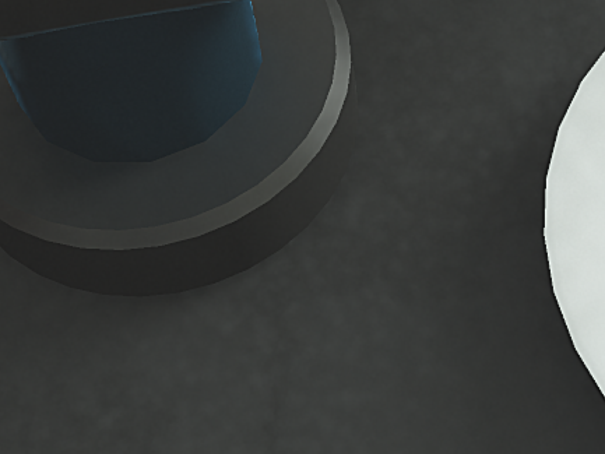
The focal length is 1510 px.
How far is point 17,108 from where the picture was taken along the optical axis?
17.86 inches

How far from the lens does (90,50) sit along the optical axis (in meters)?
0.396

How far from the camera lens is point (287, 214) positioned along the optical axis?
444mm

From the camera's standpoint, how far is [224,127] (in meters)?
0.442

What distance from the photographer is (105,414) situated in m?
0.437

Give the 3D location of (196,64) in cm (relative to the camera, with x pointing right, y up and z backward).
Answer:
(-2.9, 4.4, -41.5)

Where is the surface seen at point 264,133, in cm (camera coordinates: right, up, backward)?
(-1.1, 2.7, -43.9)

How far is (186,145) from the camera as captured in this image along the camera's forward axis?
0.438m

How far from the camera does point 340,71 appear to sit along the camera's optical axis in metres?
0.450

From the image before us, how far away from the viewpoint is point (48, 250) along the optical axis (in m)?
0.439

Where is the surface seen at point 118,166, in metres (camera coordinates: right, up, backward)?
(-0.053, 0.017, -0.439)

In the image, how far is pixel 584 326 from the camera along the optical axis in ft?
1.346
